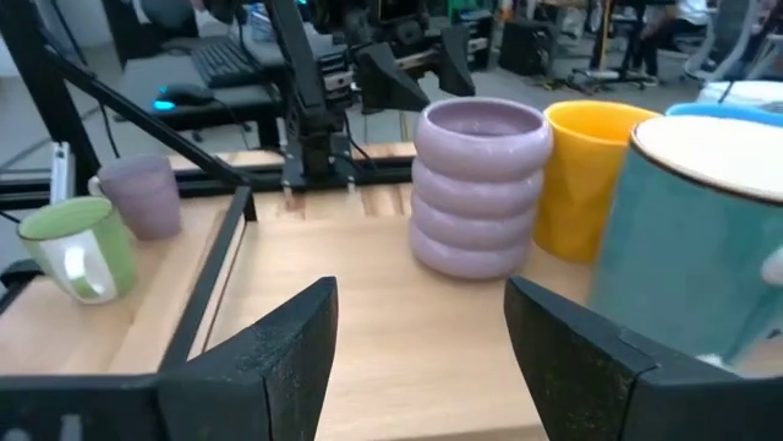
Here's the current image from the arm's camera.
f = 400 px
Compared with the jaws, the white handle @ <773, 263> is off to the right.
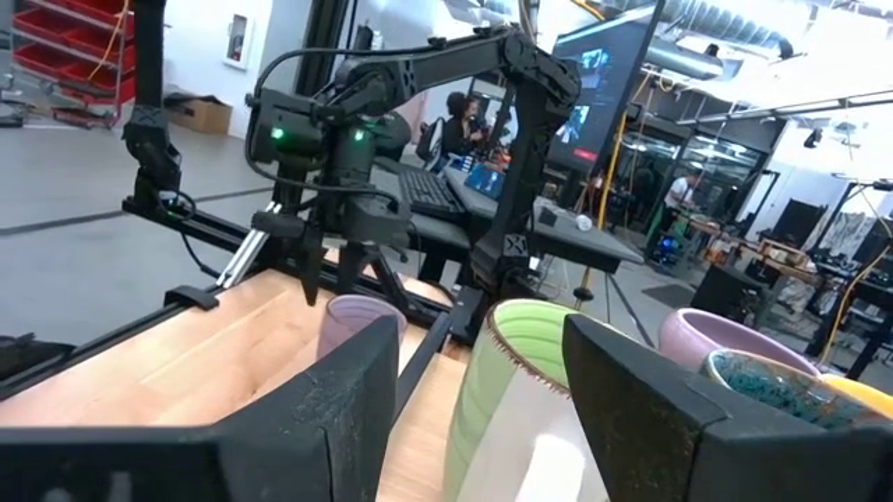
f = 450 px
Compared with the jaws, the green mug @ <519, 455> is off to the right.
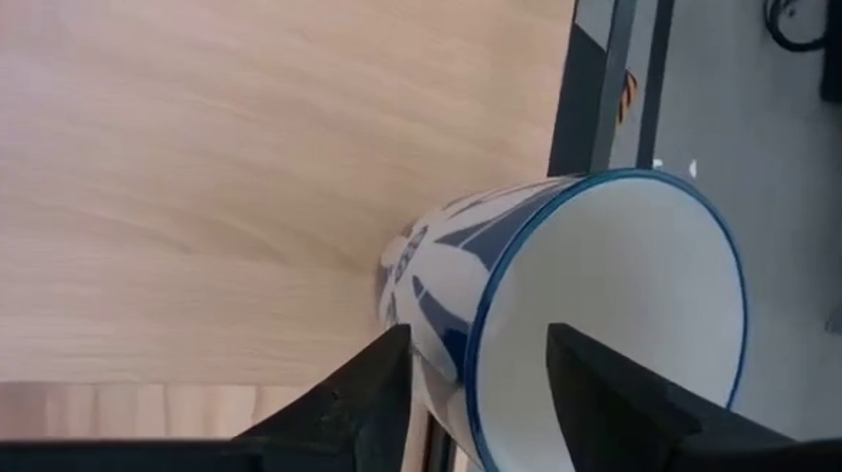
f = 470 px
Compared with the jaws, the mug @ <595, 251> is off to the right.
